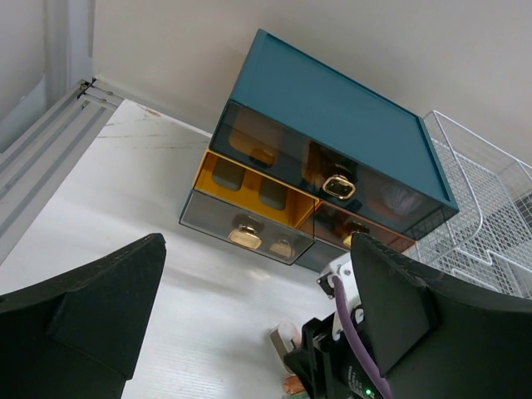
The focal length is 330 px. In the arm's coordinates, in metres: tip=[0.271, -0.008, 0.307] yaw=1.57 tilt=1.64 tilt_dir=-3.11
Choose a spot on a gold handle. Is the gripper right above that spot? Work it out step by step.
Gold handle: pixel (244, 236)
Spot straight below the gripper: (145, 392)
Error right in the picture ≈ 0.057 m
Error up in the picture ≈ 0.143 m
Picture right, in the arm's axes = (cos(yaw), sin(yaw)) = (cos(1.57), sin(1.57)) = (0.001, 1.000)
Picture up, in the arm's axes = (-sin(yaw), cos(yaw)) = (-1.000, 0.001)
Move = error right × picture right + error up × picture up = 0.057 × (0.001, 1.000) + 0.143 × (-1.000, 0.001) = (-0.143, 0.057) m
New position = tip + move = (0.271, -0.008) + (-0.143, 0.057) = (0.128, 0.049) m
Length of the move = √((-0.143)² + 0.057²) = 0.154 m
Lined up (within 0.02 m)? 0.154 ≥ 0.02, so no
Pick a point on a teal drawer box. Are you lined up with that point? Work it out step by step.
Teal drawer box: pixel (298, 122)
Spot straight below the gripper: (145, 392)
Error right in the picture ≈ 0.075 m
Error up in the picture ≈ 0.240 m
Picture right, in the arm's axes = (cos(yaw), sin(yaw)) = (cos(1.57), sin(1.57)) = (0.001, 1.000)
Picture up, in the arm's axes = (-sin(yaw), cos(yaw)) = (-1.000, 0.001)
Move = error right × picture right + error up × picture up = 0.075 × (0.001, 1.000) + 0.240 × (-1.000, 0.001) = (-0.240, 0.075) m
New position = tip + move = (0.271, -0.008) + (-0.240, 0.075) = (0.031, 0.067) m
Length of the move = √((-0.240)² + 0.075²) = 0.251 m
Lined up (within 0.02 m)? 0.251 ≥ 0.02, so no
